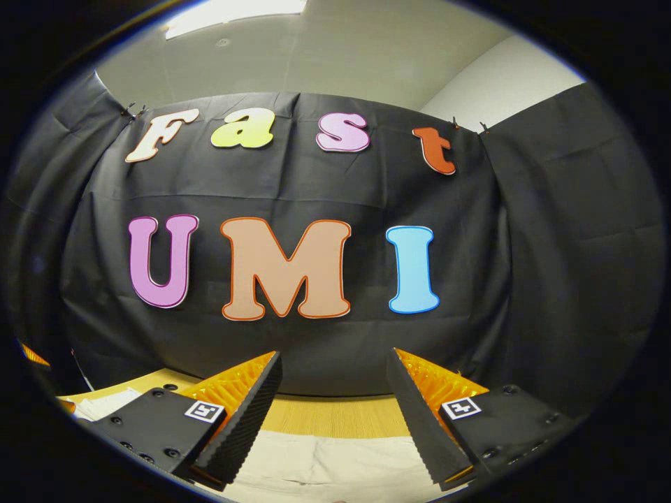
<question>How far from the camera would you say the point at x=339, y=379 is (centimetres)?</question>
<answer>roughly 54.6 cm</answer>
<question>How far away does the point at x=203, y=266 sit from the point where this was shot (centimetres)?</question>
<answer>roughly 53.0 cm</answer>
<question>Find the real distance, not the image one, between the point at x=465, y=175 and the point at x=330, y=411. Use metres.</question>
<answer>roughly 1.060 m</answer>
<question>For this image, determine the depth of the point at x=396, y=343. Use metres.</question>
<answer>roughly 0.572 m</answer>
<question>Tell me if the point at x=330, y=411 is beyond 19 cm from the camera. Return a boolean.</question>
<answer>true</answer>
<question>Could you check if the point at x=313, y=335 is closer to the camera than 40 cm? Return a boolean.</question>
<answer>false</answer>
